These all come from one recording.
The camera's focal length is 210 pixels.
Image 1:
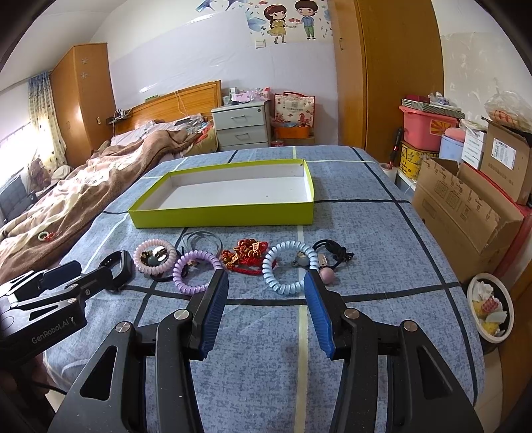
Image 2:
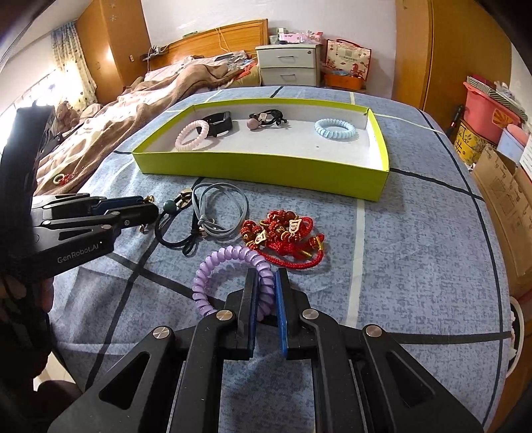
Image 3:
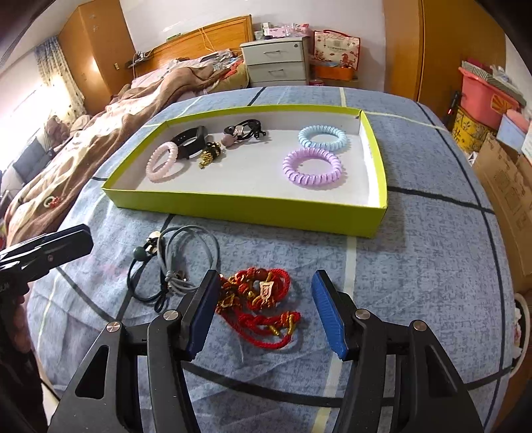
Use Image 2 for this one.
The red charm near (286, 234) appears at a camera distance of 13.1 cm.
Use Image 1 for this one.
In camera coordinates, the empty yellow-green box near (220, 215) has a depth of 25.3 cm.
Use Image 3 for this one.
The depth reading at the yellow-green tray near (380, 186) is 12.5 cm.
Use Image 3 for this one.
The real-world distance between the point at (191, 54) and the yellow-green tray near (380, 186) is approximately 204.7 cm.
